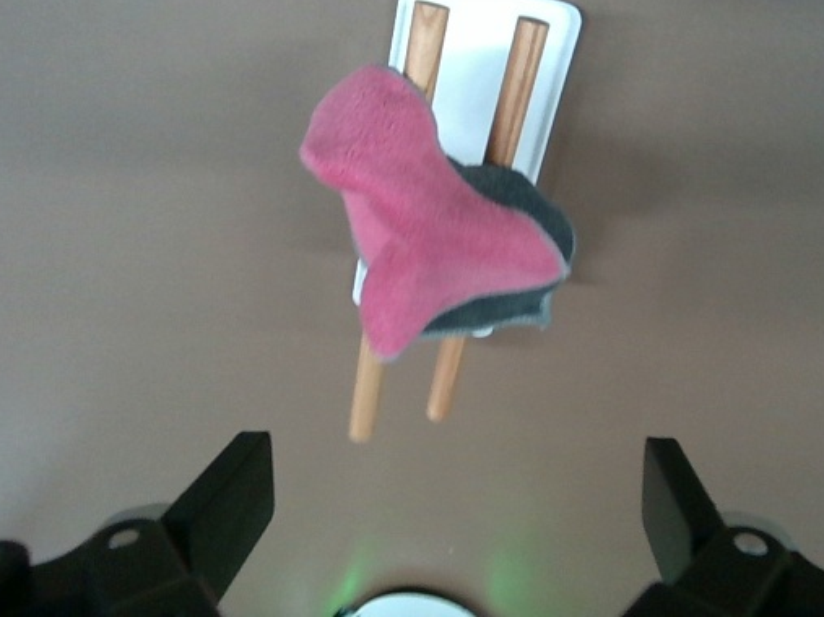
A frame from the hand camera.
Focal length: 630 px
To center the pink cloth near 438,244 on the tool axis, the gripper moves 1.5 cm left and 4.9 cm up.
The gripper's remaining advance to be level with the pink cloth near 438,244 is 10.2 cm.
